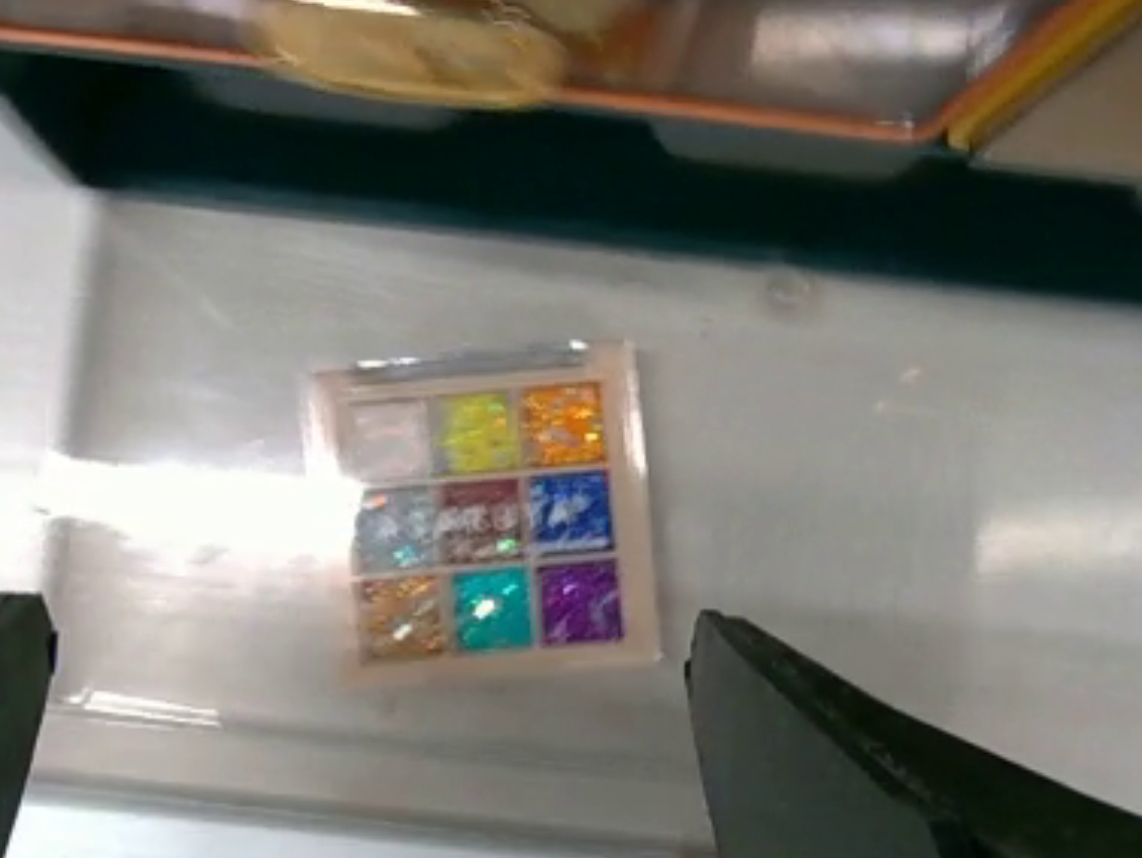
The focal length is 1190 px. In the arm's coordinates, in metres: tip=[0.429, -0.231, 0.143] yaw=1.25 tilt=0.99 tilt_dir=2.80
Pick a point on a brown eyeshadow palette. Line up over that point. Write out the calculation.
Brown eyeshadow palette: pixel (492, 468)
Going straight down, the gripper lands at: (363, 635)
Gap right in the image ≈ 0.029 m
Gap up in the image ≈ 0.039 m
Image right, in the arm's axes = (cos(yaw), sin(yaw)) = (cos(1.25), sin(1.25)) = (0.315, 0.949)
Image up, in the arm's axes = (-sin(yaw), cos(yaw)) = (-0.949, 0.315)
Move = gap right · image right + gap up · image up = 0.029 · (0.315, 0.949) + 0.039 · (-0.949, 0.315) = (-0.028, 0.040) m
New position = tip + move = (0.429, -0.231) + (-0.028, 0.040) = (0.401, -0.191) m
Distance to move = √((-0.028)² + 0.040²) = 0.049 m
Lined up already (within 0.02 m)? 0.049 ≥ 0.02, so no
